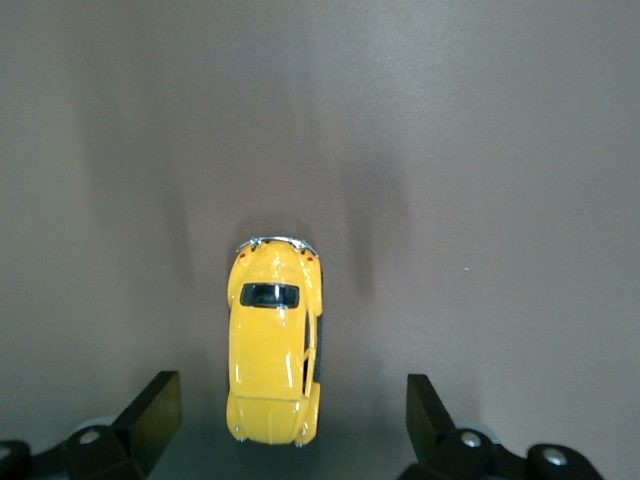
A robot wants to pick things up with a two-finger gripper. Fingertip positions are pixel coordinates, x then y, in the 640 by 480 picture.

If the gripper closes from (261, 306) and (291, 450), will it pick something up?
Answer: No

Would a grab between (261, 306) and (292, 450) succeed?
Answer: No

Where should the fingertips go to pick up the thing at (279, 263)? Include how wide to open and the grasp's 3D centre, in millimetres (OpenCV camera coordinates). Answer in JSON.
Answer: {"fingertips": [[217, 331], [338, 335]], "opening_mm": 62, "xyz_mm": [-23, 47, 196]}

